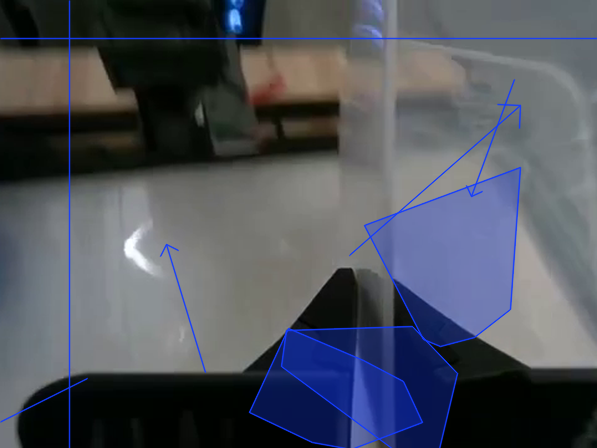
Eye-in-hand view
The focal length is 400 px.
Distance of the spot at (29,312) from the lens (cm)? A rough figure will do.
31 cm.
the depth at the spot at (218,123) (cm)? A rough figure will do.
39 cm.
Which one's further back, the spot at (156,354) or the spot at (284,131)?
The spot at (284,131).
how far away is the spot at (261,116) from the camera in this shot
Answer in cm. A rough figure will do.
43 cm.
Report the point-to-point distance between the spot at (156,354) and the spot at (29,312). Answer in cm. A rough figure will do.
10 cm.
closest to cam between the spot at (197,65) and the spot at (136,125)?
The spot at (197,65).
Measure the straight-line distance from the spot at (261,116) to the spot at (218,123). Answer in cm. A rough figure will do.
6 cm.
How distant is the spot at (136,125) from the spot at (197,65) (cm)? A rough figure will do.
13 cm.
